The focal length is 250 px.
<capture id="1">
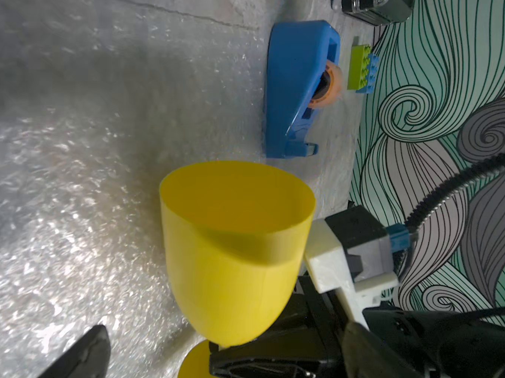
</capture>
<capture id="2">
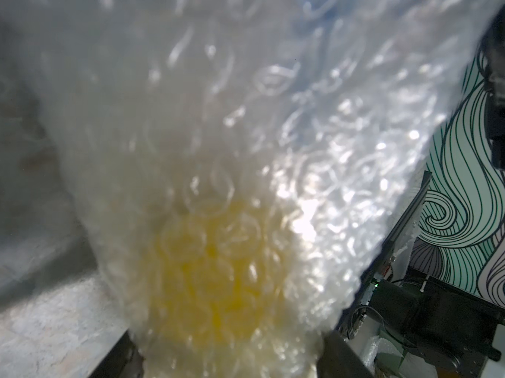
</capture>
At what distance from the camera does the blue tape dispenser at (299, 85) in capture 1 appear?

22.4 centimeters from the camera.

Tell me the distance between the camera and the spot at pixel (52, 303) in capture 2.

Close to 8.9 centimeters.

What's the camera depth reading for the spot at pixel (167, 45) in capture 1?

About 14.9 centimeters.

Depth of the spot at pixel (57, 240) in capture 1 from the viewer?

Roughly 11.9 centimeters from the viewpoint.

